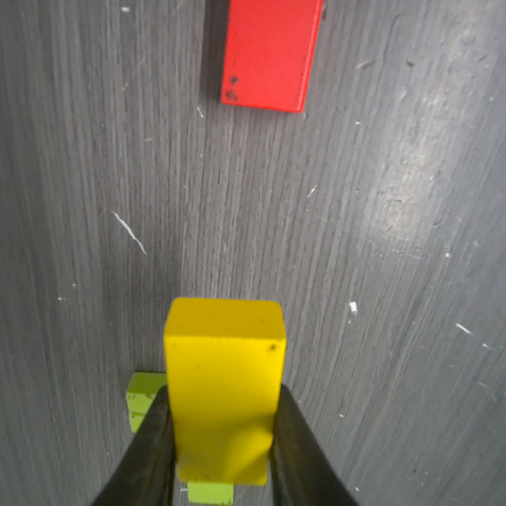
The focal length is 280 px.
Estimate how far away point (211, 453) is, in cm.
8.4
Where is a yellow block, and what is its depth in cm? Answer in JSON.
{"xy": [223, 385], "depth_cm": 7.2}
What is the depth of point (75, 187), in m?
0.13
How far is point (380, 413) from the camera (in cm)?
16.7
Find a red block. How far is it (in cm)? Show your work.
Position in the image: (270, 52)
Opposite edges: (225, 48), (313, 57)
Size in the image = √((313 − 225)² + (57 − 48)²) = 88 px
Real size ≈ 2.9 cm
Distance from the camera = focal length × real size ÷ size in the image = 280 × 2.9 ÷ 88 = 9.2 cm
